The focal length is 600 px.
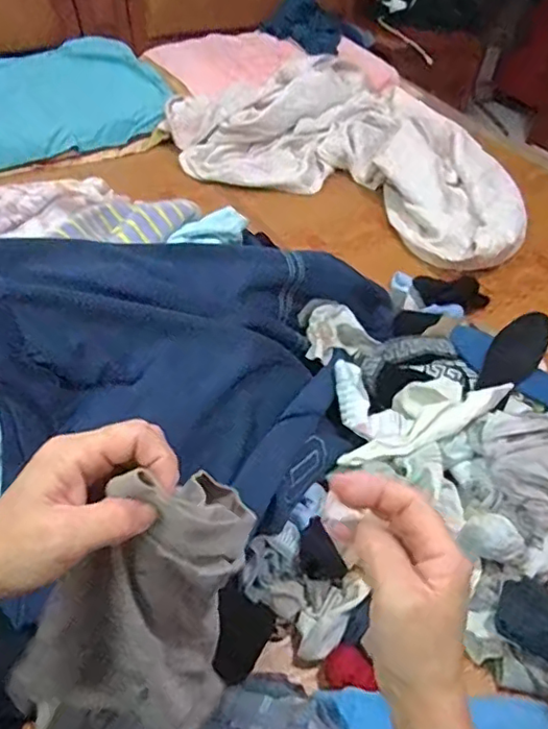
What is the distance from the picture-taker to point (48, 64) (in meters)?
1.48

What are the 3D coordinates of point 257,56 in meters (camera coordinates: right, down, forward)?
(-0.049, -0.891, 1.748)

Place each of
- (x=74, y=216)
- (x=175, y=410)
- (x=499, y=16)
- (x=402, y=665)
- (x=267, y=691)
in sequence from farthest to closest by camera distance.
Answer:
(x=499, y=16), (x=74, y=216), (x=175, y=410), (x=267, y=691), (x=402, y=665)

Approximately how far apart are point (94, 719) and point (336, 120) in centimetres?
133.2

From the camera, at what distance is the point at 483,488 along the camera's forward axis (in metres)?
0.80

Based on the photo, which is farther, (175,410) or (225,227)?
(225,227)

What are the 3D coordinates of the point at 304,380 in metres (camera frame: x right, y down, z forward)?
(0.042, 0.022, 0.834)

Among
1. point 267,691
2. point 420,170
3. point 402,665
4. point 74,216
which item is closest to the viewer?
point 402,665

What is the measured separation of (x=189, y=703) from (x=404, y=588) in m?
0.28

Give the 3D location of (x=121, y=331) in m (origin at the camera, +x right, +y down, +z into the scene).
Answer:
(-0.179, -0.039, 0.704)

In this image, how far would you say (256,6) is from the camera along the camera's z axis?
6.268ft

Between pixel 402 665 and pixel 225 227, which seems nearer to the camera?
pixel 402 665

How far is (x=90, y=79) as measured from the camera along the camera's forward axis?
1.49 meters

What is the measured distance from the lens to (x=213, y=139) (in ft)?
4.60

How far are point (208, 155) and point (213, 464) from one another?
94.4 centimetres

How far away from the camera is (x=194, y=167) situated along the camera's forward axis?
4.602 ft

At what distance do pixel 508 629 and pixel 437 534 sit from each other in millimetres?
411

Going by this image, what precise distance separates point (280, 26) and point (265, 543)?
159.8cm

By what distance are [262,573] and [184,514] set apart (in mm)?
401

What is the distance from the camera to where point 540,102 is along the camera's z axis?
2.50m

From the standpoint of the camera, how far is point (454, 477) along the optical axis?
846 mm

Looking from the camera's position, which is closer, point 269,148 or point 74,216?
point 74,216

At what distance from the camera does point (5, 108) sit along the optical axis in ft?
4.57
